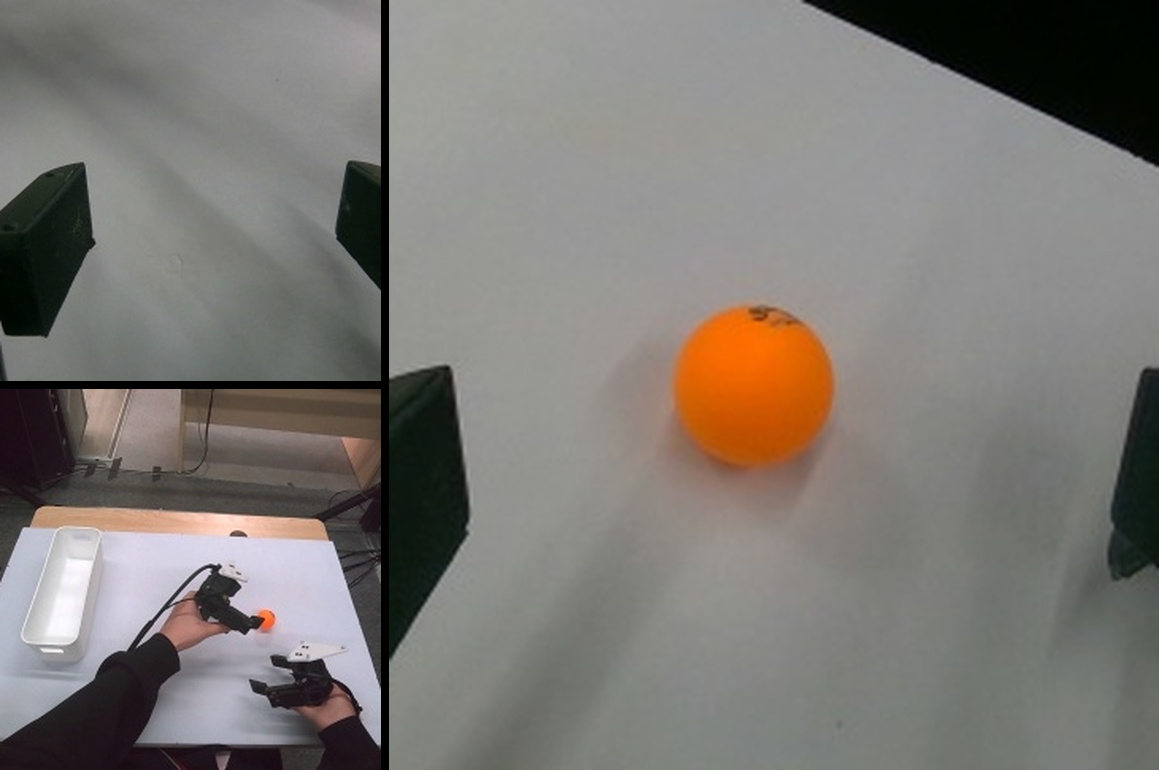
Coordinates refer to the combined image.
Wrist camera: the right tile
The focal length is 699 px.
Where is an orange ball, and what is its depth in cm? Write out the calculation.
Position in the image: (753, 389)
Edge pixels: (673, 387), (833, 387)
Span in the image = 833 - 673 = 160 px
Real span: about 3.9 cm
Distance from the camera = focal length * real span / span in the image = 699 * 3.9 / 160 = 17.0 cm
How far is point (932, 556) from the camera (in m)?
0.183
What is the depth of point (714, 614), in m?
0.164
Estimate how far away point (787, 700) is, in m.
0.157
